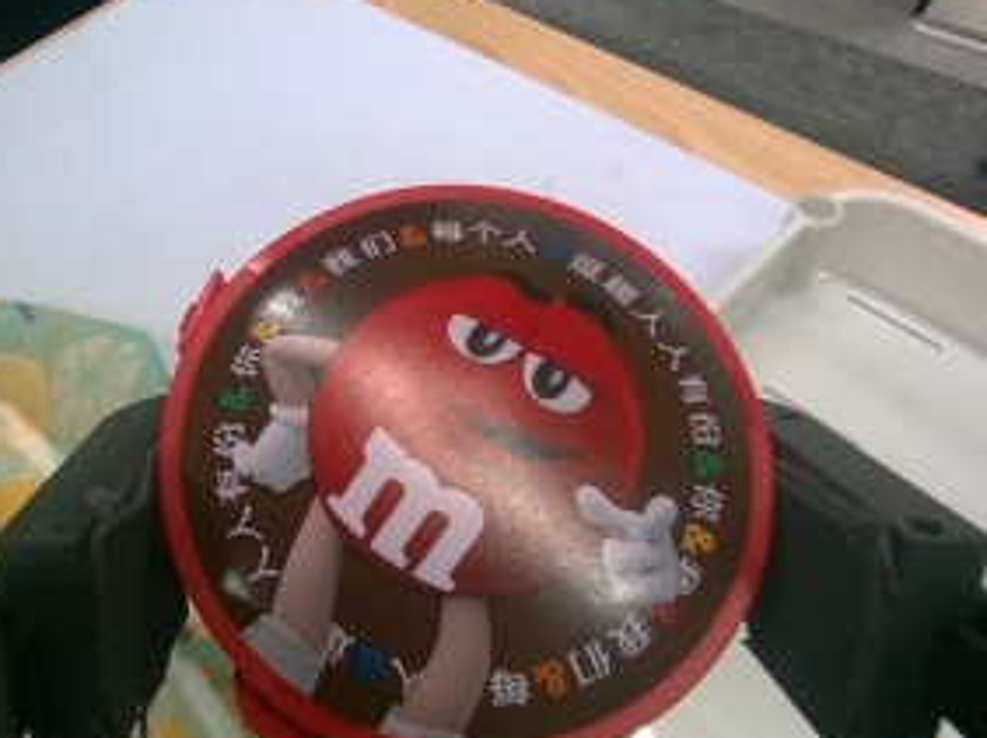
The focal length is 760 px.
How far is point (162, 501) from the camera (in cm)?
7.8
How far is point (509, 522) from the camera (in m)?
0.077
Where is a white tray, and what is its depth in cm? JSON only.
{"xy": [911, 334], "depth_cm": 26.7}
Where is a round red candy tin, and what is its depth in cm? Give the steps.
Pixel: (463, 452)
Edges: (162, 479), (771, 479)
Apparent size = 771 - 162 = 609 px
Real size ≈ 6.3 cm
Distance = focal length * real size / apparent size = 760 * 6.3 / 609 = 7.9 cm
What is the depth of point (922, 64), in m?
1.218
